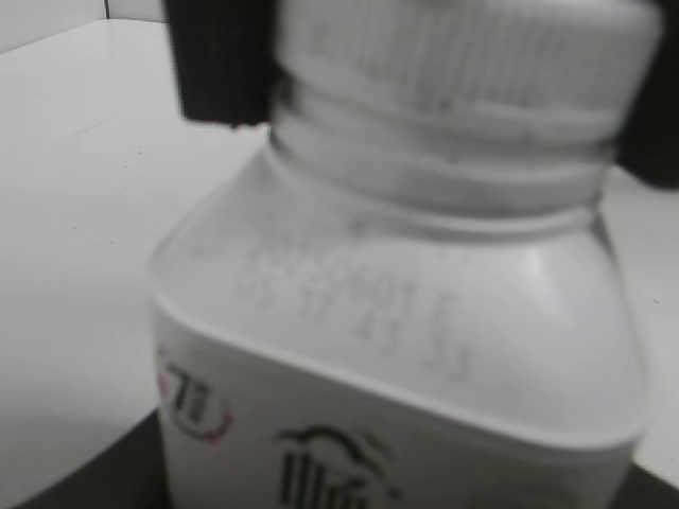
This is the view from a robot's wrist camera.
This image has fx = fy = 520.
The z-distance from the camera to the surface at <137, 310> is 21.4 cm.
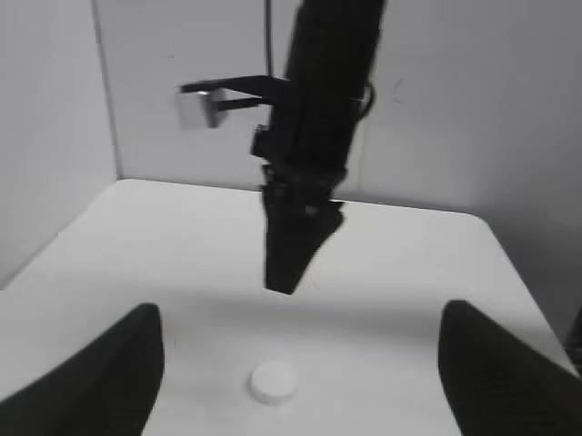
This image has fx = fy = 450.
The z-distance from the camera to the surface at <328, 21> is 24.2 cm.
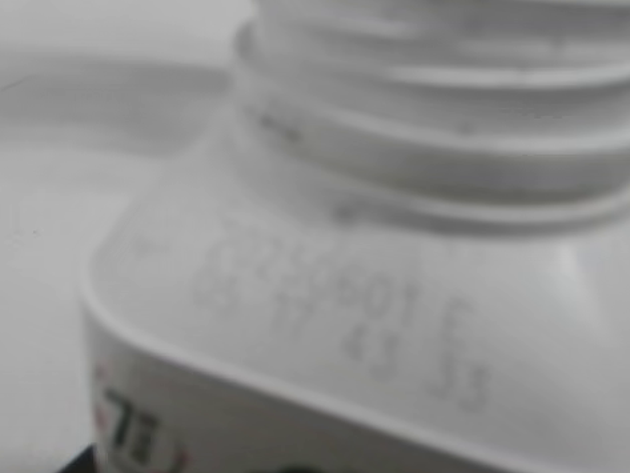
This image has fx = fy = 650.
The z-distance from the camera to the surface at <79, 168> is 28.9 cm.
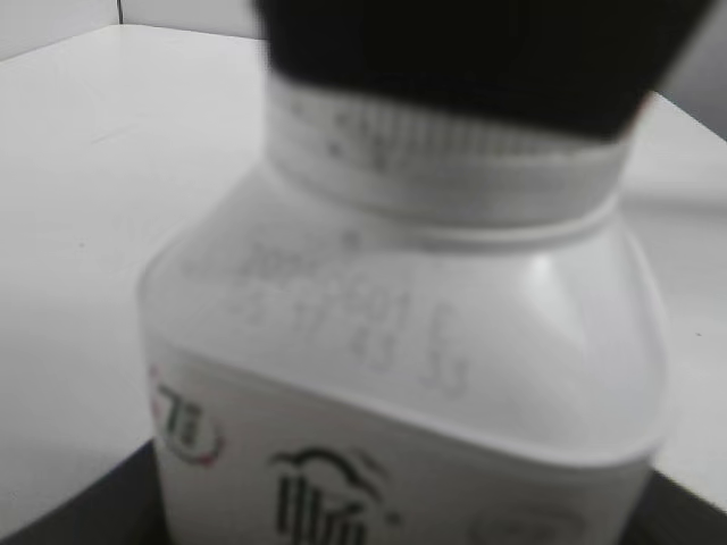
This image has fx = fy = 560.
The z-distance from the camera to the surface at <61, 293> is 22.9 cm.
